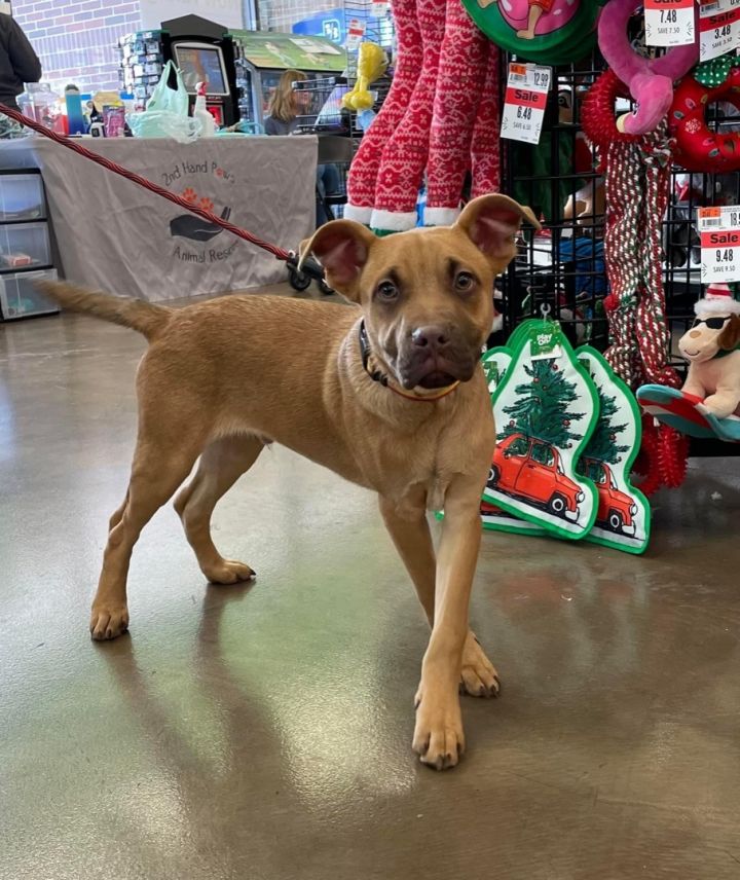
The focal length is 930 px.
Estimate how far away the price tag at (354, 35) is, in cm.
1041.0
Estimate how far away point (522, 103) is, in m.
2.77
